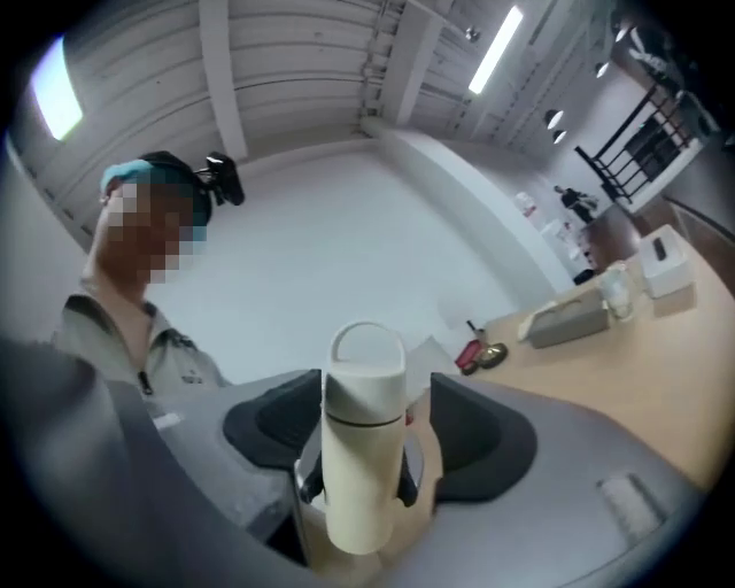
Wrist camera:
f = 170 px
What's the range from the camera to point (271, 350)?

roughly 26.8in

What's the depth to point (418, 196)?

roughly 50.6in

Given point (464, 360) and point (256, 199), return the one farther from the camera.

point (256, 199)

If I'm looking through this camera, how far away is point (524, 381)?

roughly 13.9in

What's the range from the camera to point (501, 193)?

roughly 47.7in

Please report the distance between the lens and point (324, 176).

roughly 46.4in

